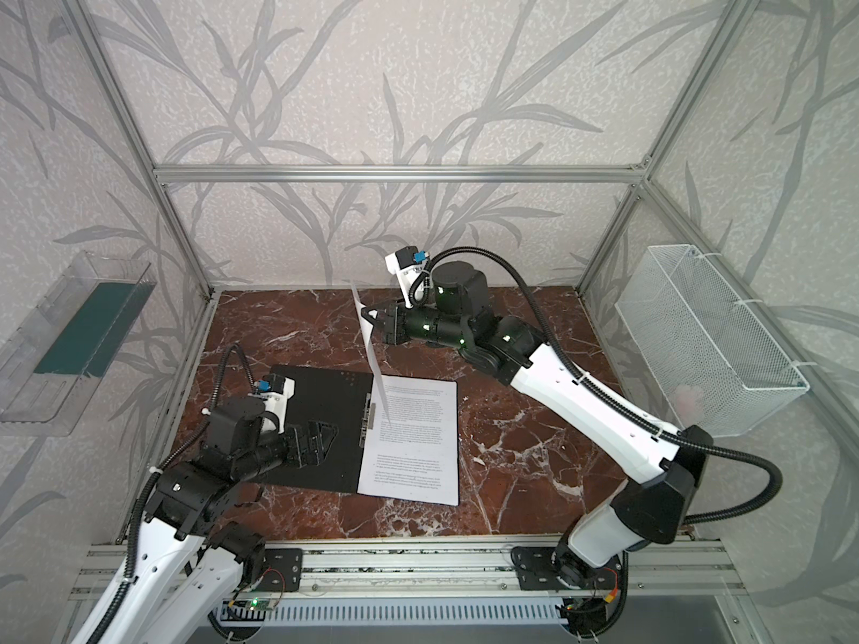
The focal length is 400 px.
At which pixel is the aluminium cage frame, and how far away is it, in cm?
(276, 551), 76.8 cm
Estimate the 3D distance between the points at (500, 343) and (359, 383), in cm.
56.9
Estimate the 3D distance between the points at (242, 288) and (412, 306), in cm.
81.3
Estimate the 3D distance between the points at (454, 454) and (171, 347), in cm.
80.2
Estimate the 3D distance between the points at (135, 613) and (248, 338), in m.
0.761
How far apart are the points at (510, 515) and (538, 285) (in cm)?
72.7
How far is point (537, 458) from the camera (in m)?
0.902
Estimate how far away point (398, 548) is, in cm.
79.1
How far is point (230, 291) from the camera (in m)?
1.235
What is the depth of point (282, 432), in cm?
62.4
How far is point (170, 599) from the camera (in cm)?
55.5
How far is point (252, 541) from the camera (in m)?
0.668
